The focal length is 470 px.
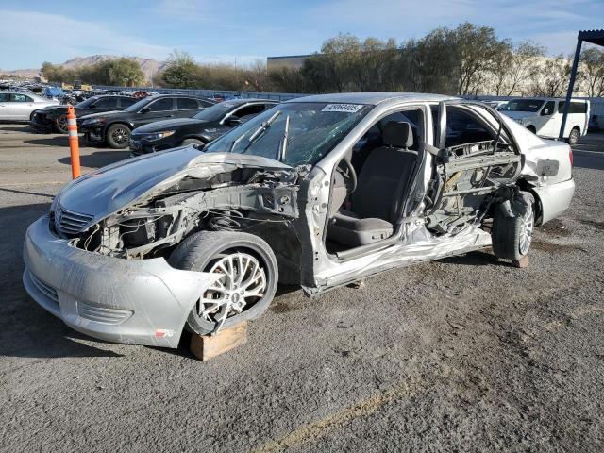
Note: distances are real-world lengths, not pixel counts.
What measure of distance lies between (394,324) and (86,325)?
2159mm

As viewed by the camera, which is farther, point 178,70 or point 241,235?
point 178,70

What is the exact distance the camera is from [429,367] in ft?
10.0

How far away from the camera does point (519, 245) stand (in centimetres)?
480

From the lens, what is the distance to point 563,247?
18.5ft

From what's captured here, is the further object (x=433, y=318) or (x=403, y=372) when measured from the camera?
(x=433, y=318)

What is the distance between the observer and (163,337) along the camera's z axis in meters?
2.83

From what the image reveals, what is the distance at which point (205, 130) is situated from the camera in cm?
955

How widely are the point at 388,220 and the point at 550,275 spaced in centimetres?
189

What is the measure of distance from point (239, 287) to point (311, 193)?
32.5 inches

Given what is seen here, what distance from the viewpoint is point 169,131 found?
9.37 meters

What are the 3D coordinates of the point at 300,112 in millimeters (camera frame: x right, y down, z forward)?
(-13, -1041, 4340)

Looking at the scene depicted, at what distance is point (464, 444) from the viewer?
238 centimetres

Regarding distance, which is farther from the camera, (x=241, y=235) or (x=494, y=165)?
(x=494, y=165)

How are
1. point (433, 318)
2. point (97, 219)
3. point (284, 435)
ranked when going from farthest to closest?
1. point (433, 318)
2. point (97, 219)
3. point (284, 435)

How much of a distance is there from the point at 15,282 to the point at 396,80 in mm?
45799

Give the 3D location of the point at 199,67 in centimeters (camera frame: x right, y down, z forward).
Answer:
(-1520, -2361, 7038)

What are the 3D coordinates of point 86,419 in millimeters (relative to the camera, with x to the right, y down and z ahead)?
(-1132, 1013, 2488)

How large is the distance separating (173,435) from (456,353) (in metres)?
1.92

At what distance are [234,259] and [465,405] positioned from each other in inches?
65.6

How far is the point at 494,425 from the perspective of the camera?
8.29 ft

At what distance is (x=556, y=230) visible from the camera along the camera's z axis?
21.0ft

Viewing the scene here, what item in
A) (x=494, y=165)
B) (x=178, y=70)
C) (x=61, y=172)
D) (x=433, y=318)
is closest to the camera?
(x=433, y=318)
